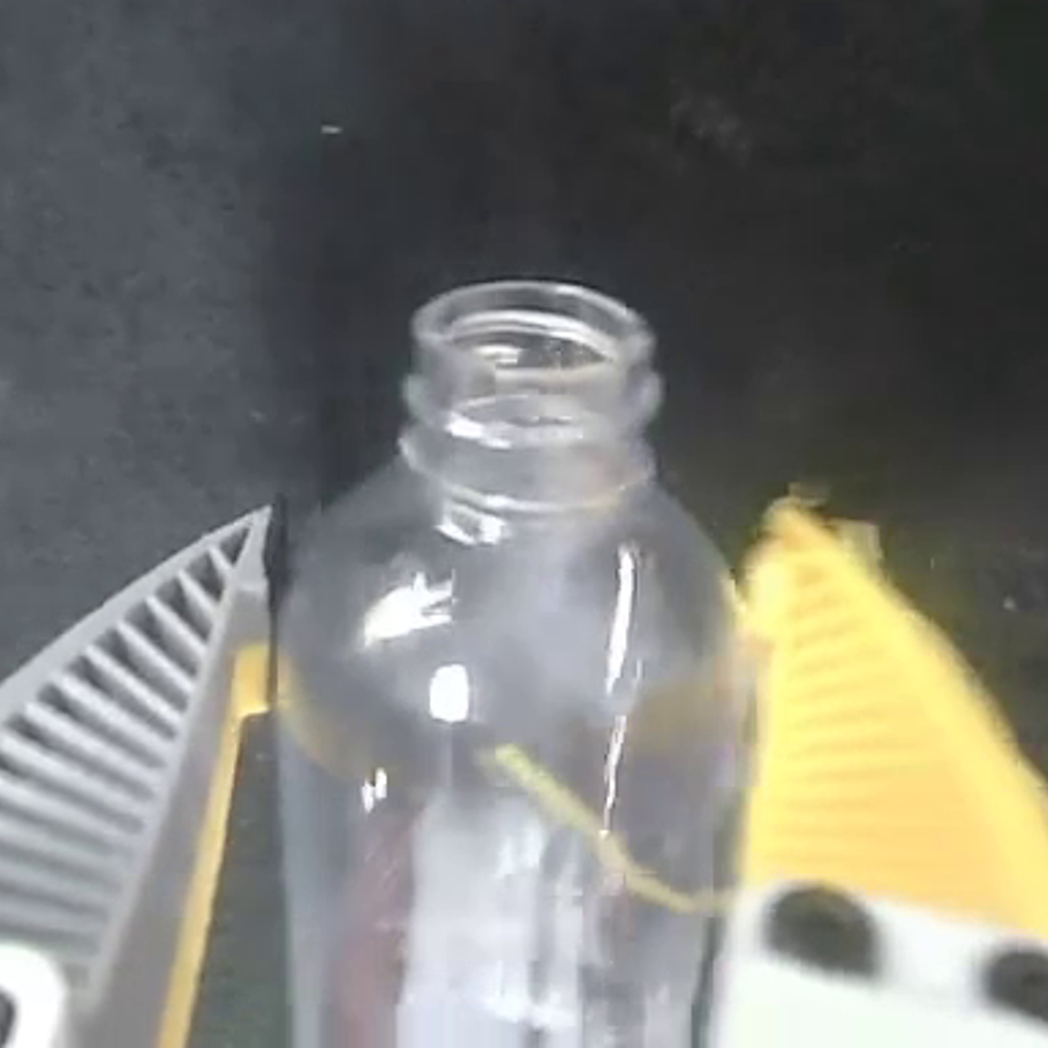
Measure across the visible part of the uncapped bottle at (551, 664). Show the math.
Real span ≈ 4.3 cm
Endpoints: (276, 664), (747, 664)
Span in pixels = 747 - 276 = 471 px
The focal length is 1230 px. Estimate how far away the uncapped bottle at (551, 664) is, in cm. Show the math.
Distance from the camera = focal length * real span / span in pixels = 1230 * 4.3 / 471 = 11.2 cm
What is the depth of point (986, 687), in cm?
13.5
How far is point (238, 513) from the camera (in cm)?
14.1
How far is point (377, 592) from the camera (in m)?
0.11
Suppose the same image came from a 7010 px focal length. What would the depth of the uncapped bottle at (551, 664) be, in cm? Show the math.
Distance from the camera = focal length * real span / span in pixels = 7010 * 4.3 / 471 = 64.0 cm
